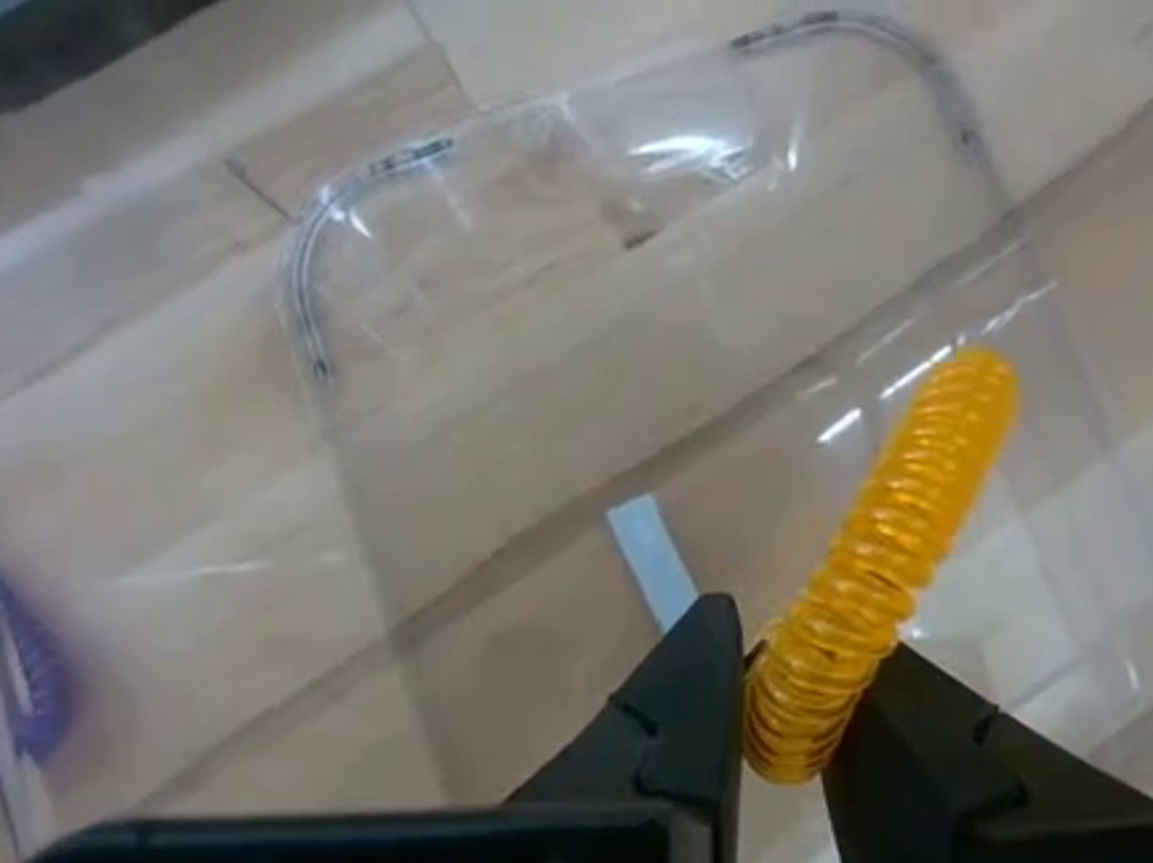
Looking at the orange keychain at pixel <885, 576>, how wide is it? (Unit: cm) 1.0 cm.
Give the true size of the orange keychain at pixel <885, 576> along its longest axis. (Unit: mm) 51 mm.
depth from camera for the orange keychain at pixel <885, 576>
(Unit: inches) 3.3 in.
